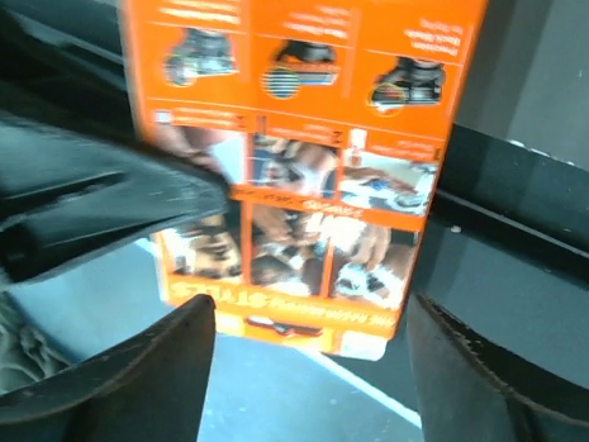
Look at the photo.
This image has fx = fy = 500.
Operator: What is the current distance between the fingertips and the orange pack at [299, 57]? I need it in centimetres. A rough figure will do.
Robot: 7 centimetres
